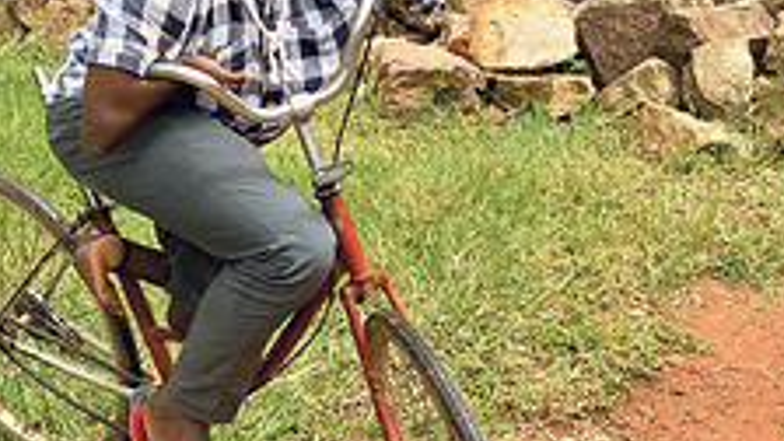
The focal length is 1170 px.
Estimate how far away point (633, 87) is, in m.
5.285
